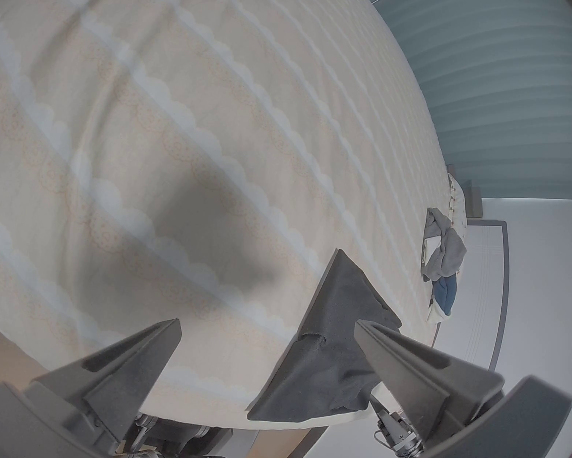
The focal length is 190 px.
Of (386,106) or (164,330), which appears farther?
(386,106)

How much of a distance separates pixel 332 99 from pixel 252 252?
0.224m

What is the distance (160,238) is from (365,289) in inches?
9.97

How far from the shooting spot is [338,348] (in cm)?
22.0

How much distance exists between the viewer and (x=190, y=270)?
12.1 cm

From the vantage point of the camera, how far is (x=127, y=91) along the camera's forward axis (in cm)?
8.6

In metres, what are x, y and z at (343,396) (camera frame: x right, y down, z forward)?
(0.101, 0.271, 0.244)

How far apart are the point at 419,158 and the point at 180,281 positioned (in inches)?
26.68

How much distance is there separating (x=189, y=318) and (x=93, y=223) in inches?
3.63

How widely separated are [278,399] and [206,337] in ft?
0.387

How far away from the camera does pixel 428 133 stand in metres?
0.714

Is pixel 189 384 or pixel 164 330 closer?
pixel 164 330

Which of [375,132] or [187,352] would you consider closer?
[187,352]

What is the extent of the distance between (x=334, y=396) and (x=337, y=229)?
0.257m

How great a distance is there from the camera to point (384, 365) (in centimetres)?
6.6

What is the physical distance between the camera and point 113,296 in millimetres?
87

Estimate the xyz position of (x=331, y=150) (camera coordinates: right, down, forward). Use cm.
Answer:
(5.7, -9.4, 22.0)

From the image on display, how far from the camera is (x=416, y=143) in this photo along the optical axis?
1.676 feet

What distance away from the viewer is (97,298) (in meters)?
0.080

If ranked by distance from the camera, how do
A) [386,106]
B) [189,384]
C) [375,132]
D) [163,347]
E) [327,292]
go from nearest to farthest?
[163,347] < [189,384] < [327,292] < [375,132] < [386,106]

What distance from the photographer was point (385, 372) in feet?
0.212

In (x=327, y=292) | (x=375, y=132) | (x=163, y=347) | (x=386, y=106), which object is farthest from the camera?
(x=386, y=106)

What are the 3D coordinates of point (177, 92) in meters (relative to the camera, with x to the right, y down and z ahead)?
(-0.078, -0.103, 0.109)
